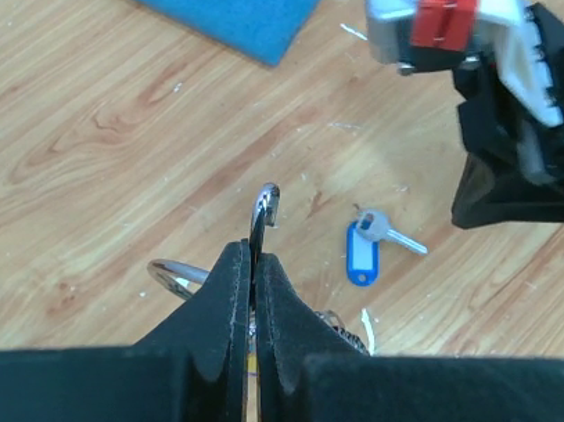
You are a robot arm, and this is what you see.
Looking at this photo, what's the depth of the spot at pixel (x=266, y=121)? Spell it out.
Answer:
seventeen inches
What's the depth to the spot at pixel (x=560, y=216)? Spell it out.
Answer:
eleven inches
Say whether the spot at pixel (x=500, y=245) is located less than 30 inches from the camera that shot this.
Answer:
yep
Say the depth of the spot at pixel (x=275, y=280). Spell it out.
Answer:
five inches
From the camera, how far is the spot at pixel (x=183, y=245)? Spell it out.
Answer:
sixteen inches
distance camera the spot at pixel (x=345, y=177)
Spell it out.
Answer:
sixteen inches
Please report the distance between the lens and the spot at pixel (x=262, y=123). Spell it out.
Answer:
seventeen inches
